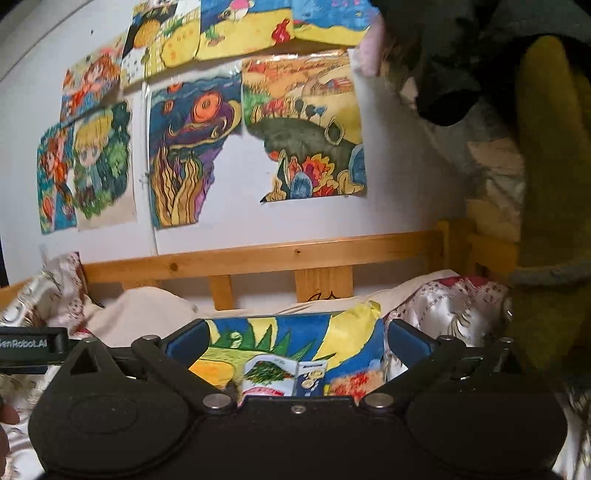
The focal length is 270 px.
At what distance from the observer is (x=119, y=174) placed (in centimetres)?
61.3

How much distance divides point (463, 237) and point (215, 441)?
23.09 inches

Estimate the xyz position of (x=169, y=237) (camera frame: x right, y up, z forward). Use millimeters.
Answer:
(-326, 45, 641)

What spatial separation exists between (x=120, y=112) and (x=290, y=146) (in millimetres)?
507

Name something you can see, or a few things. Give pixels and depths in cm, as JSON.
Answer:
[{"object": "white-and-green packet", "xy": [269, 376], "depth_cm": 35.8}, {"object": "board", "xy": [332, 332], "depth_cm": 45.3}, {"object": "wall", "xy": [237, 169], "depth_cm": 60.1}, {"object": "wooden bed rail", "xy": [295, 254], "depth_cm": 55.9}, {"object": "orange packet", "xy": [351, 384], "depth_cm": 31.3}, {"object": "blue packet", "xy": [312, 378], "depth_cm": 35.5}]

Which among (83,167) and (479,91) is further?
(83,167)

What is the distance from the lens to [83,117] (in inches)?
22.83

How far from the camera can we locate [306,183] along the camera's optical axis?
0.599 meters

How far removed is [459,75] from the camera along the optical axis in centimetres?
19.0

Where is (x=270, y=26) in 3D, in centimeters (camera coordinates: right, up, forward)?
(-7.0, 56.5, 50.7)

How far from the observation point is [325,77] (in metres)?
0.543

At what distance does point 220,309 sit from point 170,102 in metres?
0.532

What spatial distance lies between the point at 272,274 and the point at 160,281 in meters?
0.271

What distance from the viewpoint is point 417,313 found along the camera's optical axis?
39.0 centimetres

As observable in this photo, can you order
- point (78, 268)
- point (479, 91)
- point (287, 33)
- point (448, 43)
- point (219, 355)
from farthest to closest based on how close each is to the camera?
point (78, 268), point (287, 33), point (219, 355), point (479, 91), point (448, 43)

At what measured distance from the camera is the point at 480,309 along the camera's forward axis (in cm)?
30.1

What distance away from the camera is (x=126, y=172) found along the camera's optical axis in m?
0.611

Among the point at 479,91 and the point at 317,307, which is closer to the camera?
the point at 479,91
